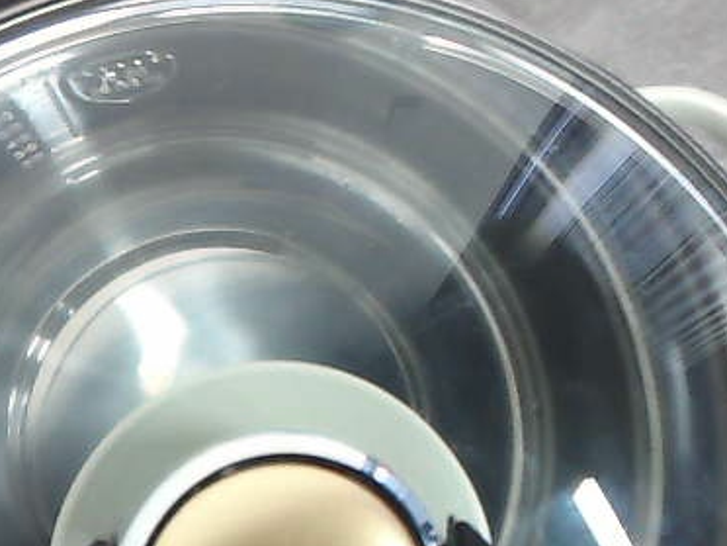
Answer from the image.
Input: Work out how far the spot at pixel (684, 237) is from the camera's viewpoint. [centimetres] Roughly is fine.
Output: Roughly 20 centimetres
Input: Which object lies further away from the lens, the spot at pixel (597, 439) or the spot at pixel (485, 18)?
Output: The spot at pixel (597, 439)
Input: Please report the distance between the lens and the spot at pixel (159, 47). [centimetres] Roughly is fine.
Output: Roughly 19 centimetres
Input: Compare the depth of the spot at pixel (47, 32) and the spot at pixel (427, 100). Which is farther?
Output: The spot at pixel (427, 100)
